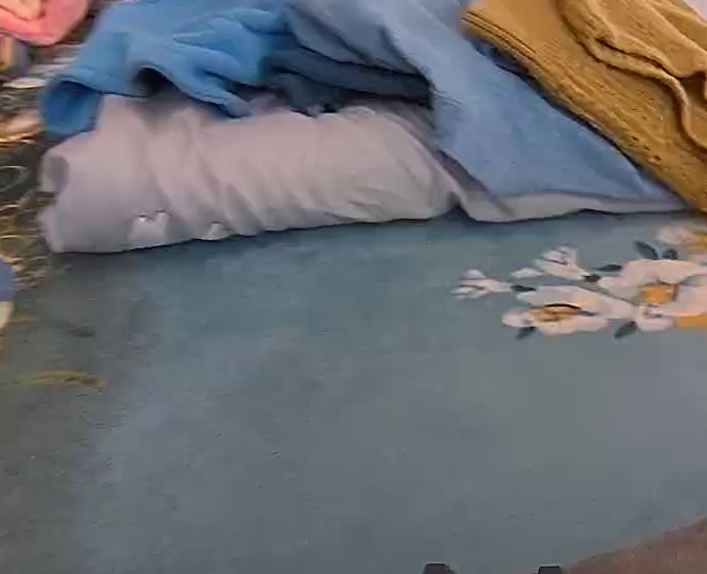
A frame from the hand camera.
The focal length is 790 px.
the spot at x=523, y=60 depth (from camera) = 0.48 metres
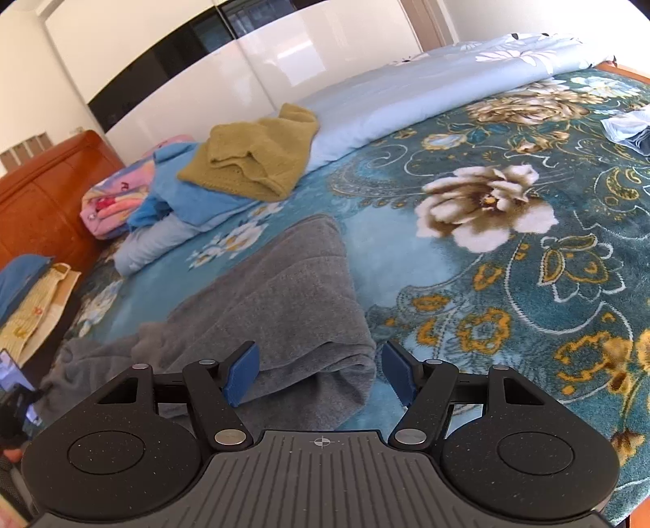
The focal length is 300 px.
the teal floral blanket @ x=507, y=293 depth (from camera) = 0.19 metres
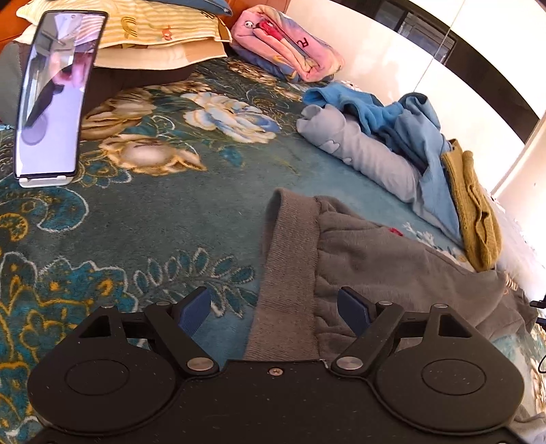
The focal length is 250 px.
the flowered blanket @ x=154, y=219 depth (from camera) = 0.20 metres
